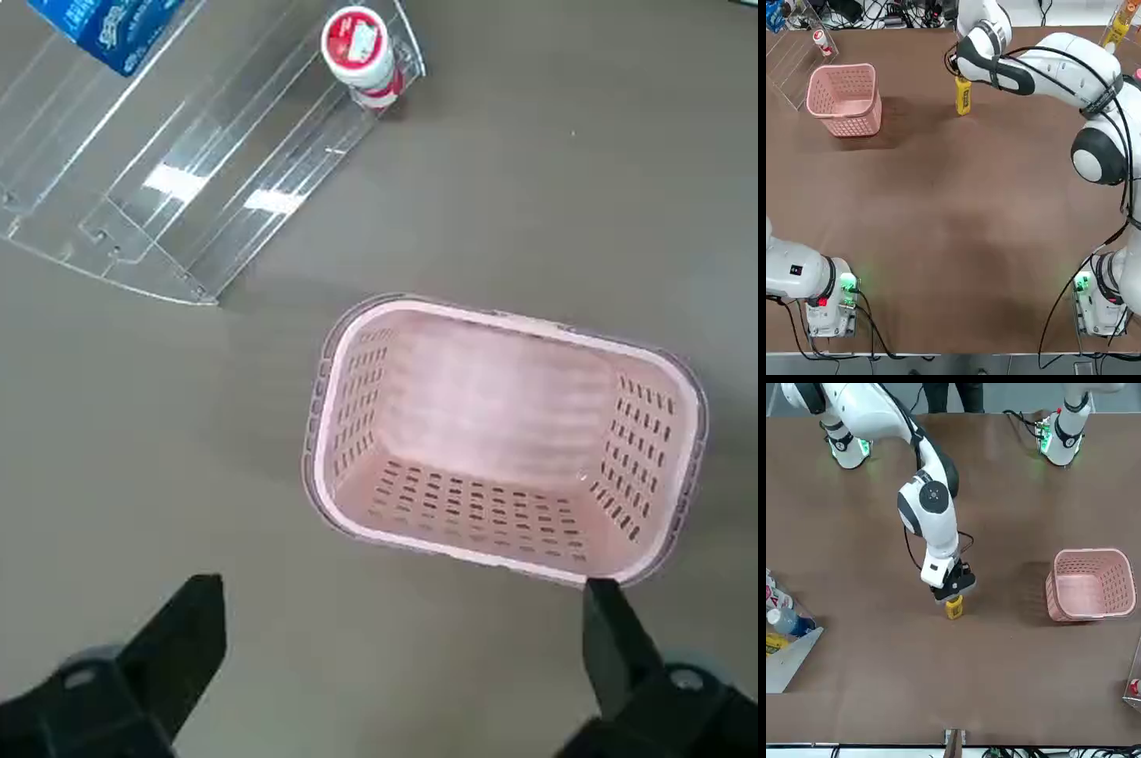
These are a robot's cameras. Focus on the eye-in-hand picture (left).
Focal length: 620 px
Should the TCP slide left or right to align with the pink basket at (499, 544)? Reply in plain English. -> Relative to my fingers, the pink basket at (499, 544) is on my right.
